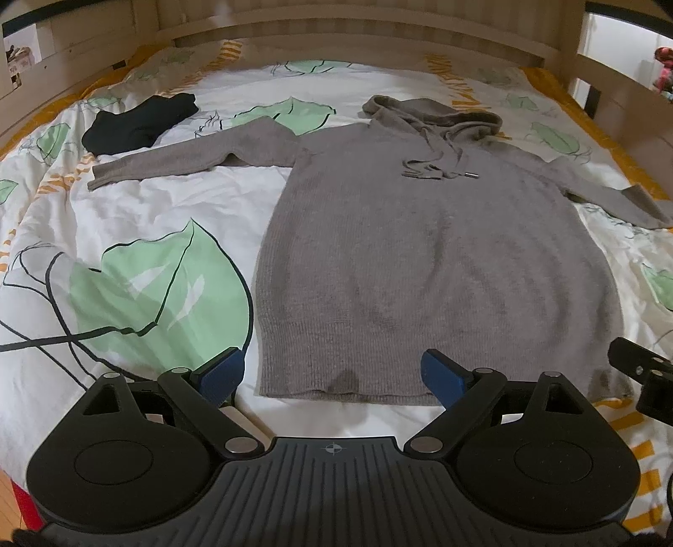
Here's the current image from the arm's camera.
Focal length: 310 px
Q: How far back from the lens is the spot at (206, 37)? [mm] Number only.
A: 1009
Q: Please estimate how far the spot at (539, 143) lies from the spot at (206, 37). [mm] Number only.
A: 1390
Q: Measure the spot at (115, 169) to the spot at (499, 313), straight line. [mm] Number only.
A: 627
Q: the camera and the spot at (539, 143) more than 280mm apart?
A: yes
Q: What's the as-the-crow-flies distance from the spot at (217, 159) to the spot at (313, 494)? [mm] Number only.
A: 480
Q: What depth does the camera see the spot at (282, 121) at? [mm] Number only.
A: 535
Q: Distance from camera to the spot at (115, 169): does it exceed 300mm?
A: yes
